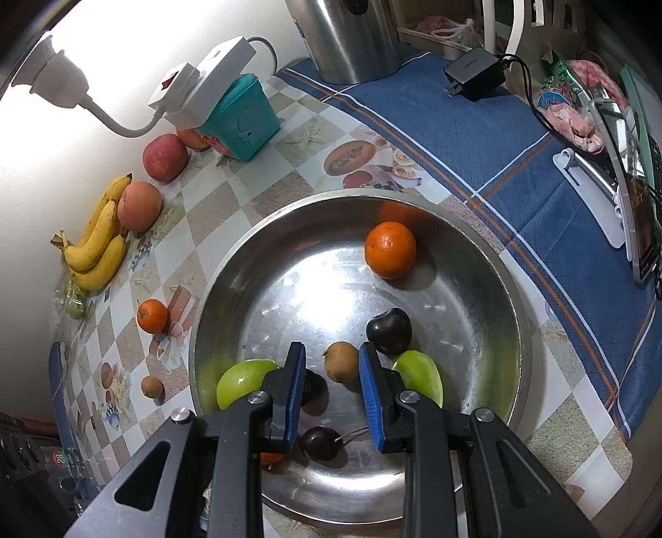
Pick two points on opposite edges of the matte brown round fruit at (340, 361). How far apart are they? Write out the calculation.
True span ≈ 2.5 cm
Endpoints: (340, 341), (341, 383)
Span in pixels = √((341 − 340)² + (383 − 341)²) = 42 px
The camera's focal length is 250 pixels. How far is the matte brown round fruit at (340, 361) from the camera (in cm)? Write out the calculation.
Depth = focal length × true span / span in pixels = 250 × 2.5 / 42 = 14.9 cm
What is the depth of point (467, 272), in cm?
14.4
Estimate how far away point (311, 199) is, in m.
0.174
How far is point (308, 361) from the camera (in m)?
0.176
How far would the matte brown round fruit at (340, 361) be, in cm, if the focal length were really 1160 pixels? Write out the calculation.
Depth = focal length × true span / span in pixels = 1160 × 2.5 / 42 = 69.0 cm
